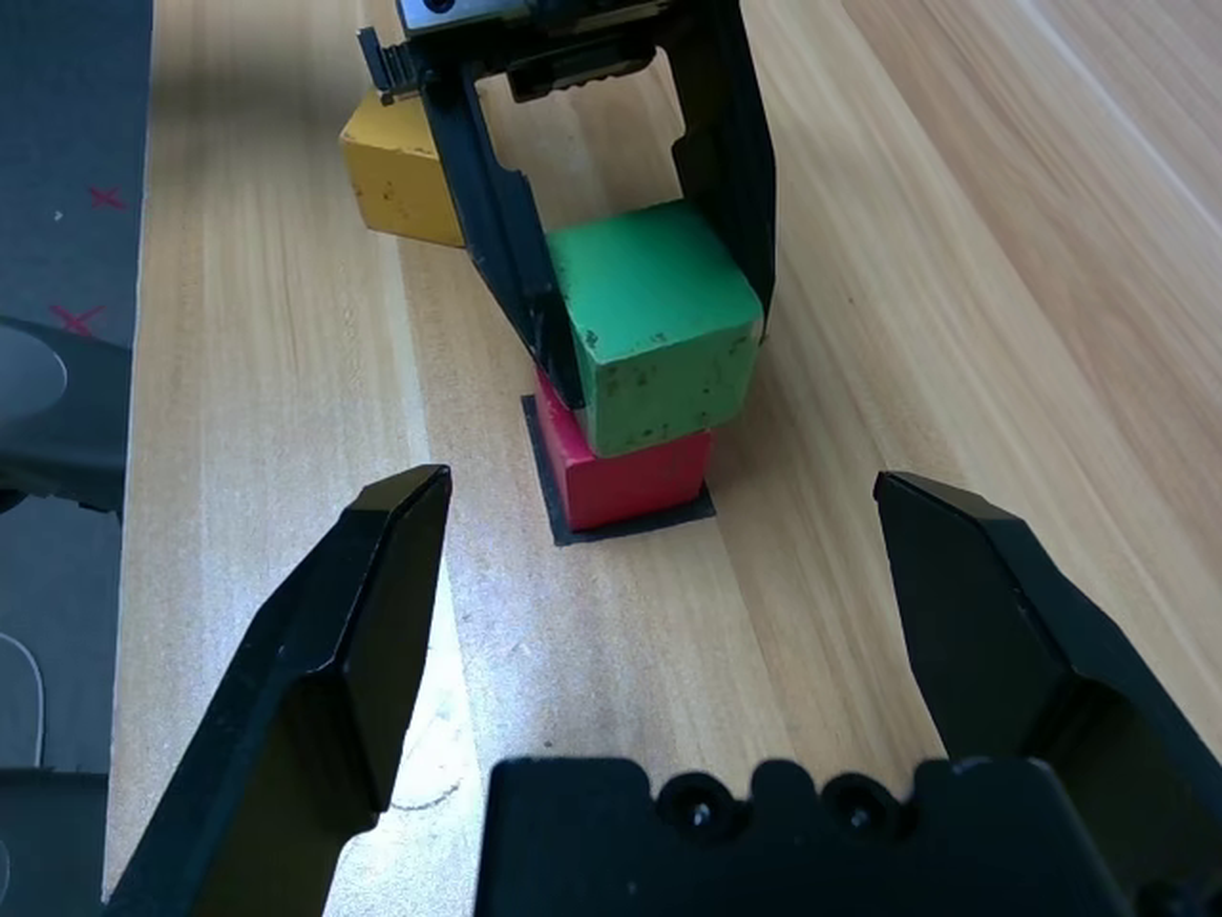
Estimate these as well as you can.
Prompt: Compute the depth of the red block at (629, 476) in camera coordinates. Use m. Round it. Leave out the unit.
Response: 0.21

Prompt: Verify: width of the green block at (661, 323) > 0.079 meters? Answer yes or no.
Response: No

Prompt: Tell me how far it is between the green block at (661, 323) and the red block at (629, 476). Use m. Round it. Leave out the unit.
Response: 0.05

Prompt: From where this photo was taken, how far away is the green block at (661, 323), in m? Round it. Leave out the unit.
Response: 0.17

